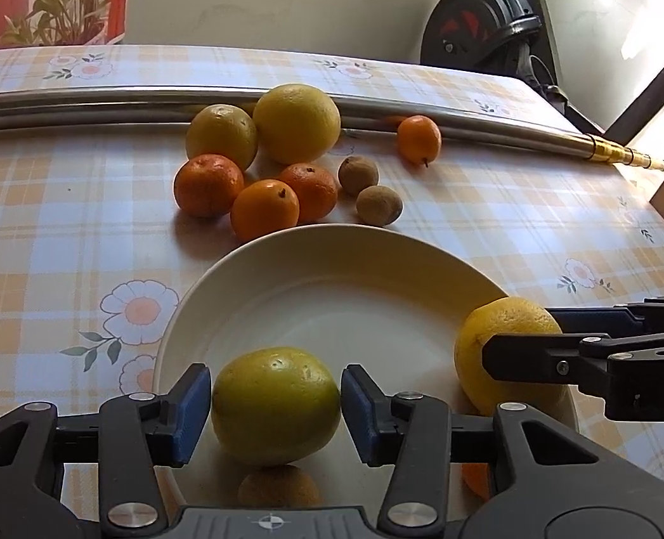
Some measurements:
(1) Estimate the real-world distance between the spot at pixel [488, 96] and the spot at pixel [203, 494].
Solution: 0.548 m.
(2) Please give distance of the spot at pixel [421, 489] from the spot at pixel [462, 269].
Solution: 0.202 m.
(3) please estimate depth for the spot at pixel [203, 494]
Solution: 0.155 m.
(4) Guess how far the spot at pixel [488, 96] is from the lens.
Solution: 0.545 m.
(5) Depth estimate for the spot at pixel [334, 167], please.
Solution: 0.340 m.
